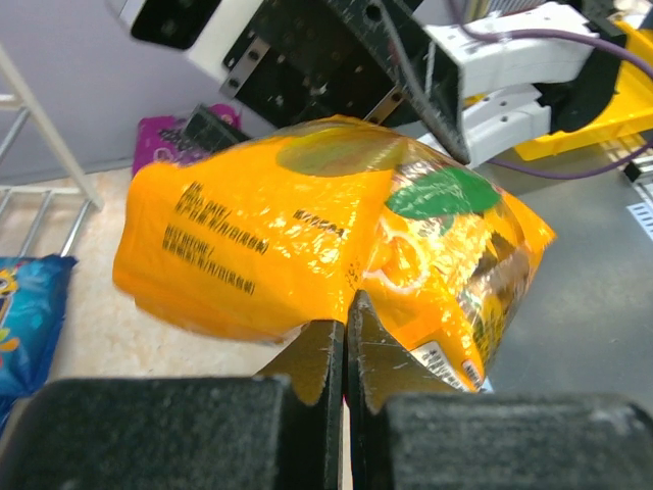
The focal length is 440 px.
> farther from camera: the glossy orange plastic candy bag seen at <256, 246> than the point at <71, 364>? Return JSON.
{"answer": false}
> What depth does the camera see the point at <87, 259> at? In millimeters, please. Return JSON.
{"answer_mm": 619}
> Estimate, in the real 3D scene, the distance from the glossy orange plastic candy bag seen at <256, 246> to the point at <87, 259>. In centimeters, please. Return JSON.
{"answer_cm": 58.5}
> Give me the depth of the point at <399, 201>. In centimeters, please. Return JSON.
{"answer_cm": 14.8}
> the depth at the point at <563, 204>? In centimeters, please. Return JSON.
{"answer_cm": 68.3}
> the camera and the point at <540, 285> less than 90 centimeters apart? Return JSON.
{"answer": true}
